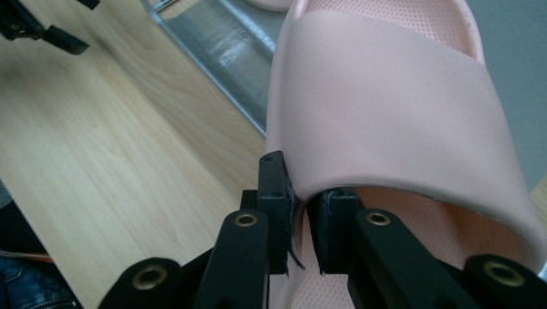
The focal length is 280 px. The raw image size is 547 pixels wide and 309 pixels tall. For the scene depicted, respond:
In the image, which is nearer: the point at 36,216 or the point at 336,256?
the point at 336,256

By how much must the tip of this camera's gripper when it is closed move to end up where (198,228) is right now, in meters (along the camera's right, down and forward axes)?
(-0.100, 0.084, 0.230)

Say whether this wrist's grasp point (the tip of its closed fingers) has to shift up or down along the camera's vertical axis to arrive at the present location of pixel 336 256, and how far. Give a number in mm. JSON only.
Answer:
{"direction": "down", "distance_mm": 21}

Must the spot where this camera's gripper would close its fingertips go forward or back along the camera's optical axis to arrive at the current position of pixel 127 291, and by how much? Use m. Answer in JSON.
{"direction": "back", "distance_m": 0.061}

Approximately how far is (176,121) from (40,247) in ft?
0.873

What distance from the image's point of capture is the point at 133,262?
1.080ft

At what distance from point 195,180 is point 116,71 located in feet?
0.658

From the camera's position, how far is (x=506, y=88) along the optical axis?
0.407 metres

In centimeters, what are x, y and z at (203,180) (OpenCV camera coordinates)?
(-8.9, 3.4, 35.8)

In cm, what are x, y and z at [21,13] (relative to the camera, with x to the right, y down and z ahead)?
(-26.3, -14.8, 29.3)

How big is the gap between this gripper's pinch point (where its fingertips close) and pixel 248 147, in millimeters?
264

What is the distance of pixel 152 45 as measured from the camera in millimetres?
411

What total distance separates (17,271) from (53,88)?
0.248 m

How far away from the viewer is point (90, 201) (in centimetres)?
34.7

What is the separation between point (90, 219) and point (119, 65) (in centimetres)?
21.7

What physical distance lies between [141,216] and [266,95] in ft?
0.740

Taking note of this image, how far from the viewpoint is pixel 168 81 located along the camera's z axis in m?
0.395

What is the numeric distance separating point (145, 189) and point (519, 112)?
52.4 cm

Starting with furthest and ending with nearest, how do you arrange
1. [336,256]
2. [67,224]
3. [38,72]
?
[38,72] → [67,224] → [336,256]

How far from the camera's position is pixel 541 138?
0.386 m

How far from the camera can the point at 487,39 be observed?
0.431 m

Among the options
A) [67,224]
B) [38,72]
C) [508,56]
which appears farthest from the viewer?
[508,56]

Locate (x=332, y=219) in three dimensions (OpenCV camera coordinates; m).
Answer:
(0.016, 0.017, 0.075)

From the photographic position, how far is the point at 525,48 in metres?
0.427

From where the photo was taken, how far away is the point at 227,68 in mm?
402

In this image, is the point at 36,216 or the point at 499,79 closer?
the point at 36,216

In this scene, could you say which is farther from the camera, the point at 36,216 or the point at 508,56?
the point at 508,56
